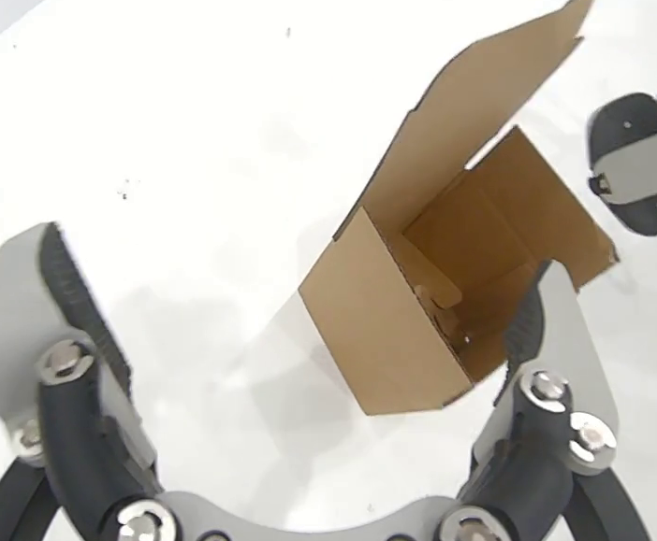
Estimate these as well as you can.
Please report the distance between the lens and the spot at pixel column 261, row 82. Report lengths in cm. Round it. Tell me briefly. -> 30 centimetres or so.
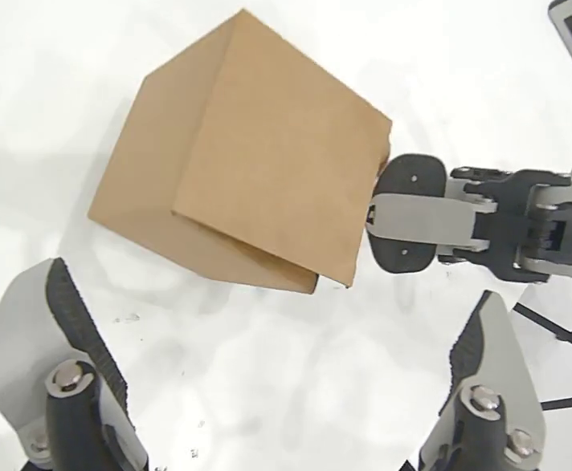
Please report the distance between the lens and the spot at pixel column 441, row 285. Report lengths in cm. Round it. Tell me briefly. -> 34 centimetres or so.
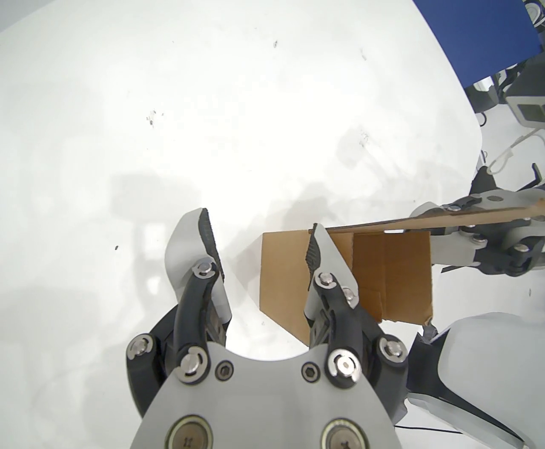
Please report the distance between the lens and the spot at pixel column 217, row 293. Report lengths in cm. Round it. Tell me briefly. -> 9 centimetres or so.
